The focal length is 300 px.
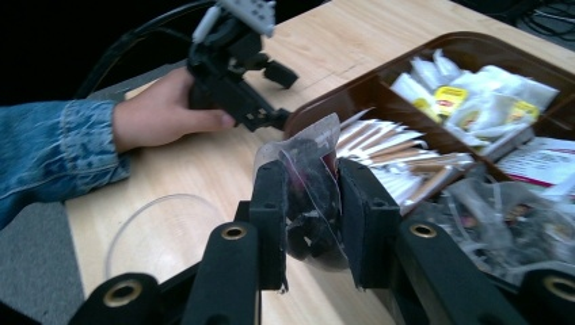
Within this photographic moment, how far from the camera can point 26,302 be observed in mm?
993

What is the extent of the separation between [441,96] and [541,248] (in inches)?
6.12

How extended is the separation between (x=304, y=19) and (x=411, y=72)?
0.231 m

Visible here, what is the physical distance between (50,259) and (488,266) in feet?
4.473

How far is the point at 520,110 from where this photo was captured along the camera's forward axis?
0.880 feet

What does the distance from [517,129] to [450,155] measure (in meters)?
0.066

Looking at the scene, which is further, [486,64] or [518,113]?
[486,64]

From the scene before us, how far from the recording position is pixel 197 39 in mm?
255

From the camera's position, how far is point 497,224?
19.9cm

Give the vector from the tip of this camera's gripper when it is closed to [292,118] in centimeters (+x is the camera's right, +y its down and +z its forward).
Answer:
(-0.4, -4.5, 15.0)

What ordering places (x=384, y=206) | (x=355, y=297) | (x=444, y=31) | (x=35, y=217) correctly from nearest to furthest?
(x=384, y=206) → (x=355, y=297) → (x=444, y=31) → (x=35, y=217)

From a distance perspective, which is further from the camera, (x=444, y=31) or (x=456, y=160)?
(x=444, y=31)

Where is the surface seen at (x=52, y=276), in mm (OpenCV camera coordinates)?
(-830, 406, 1034)

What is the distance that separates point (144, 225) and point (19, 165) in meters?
0.115

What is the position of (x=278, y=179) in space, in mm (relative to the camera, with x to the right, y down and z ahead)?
(-2, 5, 88)

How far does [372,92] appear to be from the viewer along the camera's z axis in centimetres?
30.5

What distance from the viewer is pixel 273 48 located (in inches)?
17.09

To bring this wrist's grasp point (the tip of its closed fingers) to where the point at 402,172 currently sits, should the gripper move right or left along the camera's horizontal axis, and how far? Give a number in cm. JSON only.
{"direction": "right", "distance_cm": 8.0}

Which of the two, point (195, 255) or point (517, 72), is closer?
point (195, 255)

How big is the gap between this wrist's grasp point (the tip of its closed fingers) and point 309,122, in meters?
0.171

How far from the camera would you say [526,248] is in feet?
0.621

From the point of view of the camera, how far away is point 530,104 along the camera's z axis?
280mm

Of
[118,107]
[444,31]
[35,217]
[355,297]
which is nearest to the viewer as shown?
[355,297]

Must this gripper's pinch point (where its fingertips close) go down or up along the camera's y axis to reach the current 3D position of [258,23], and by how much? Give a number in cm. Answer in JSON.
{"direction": "up", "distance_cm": 11.9}

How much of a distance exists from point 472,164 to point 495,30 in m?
0.299

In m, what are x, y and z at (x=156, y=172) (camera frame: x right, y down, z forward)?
(-0.140, 0.011, 0.317)

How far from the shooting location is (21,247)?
43.99 inches
